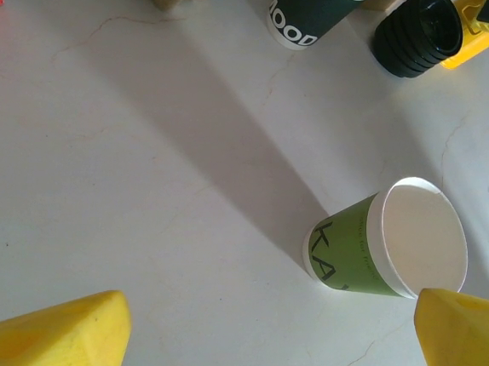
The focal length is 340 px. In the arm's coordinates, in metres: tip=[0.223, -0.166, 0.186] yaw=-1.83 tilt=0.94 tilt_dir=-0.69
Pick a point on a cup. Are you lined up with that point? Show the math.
Cup: pixel (368, 247)
Spot straight below the gripper: (150, 311)
Gap right in the picture ≈ 0.118 m
Gap up in the picture ≈ 0.039 m
Picture right, in the arm's axes = (cos(yaw), sin(yaw)) = (cos(-1.83), sin(-1.83)) = (-0.256, -0.967)
Picture up, in the arm's axes = (-sin(yaw), cos(yaw)) = (0.967, -0.256)
Move = gap right × picture right + gap up × picture up = 0.118 × (-0.256, -0.967) + 0.039 × (0.967, -0.256) = (0.008, -0.124) m
New position = tip + move = (0.223, -0.166) + (0.008, -0.124) = (0.231, -0.290) m
Distance to move = √(0.008² + (-0.124)²) = 0.124 m
Lined up (within 0.02 m)? 0.124 ≥ 0.02, so no
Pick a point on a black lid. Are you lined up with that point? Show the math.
Black lid: pixel (417, 31)
Spot straight below the gripper: (150, 311)
Gap right in the picture ≈ 0.256 m
Gap up in the picture ≈ 0.308 m
Picture right, in the arm's axes = (cos(yaw), sin(yaw)) = (cos(-1.83), sin(-1.83)) = (-0.256, -0.967)
Picture up, in the arm's axes = (-sin(yaw), cos(yaw)) = (0.967, -0.256)
Move = gap right × picture right + gap up × picture up = 0.256 × (-0.256, -0.967) + 0.308 × (0.967, -0.256) = (0.232, -0.326) m
New position = tip + move = (0.223, -0.166) + (0.232, -0.326) = (0.455, -0.492) m
Distance to move = √(0.232² + (-0.326)²) = 0.400 m
Lined up (within 0.02 m)? 0.400 ≥ 0.02, so no
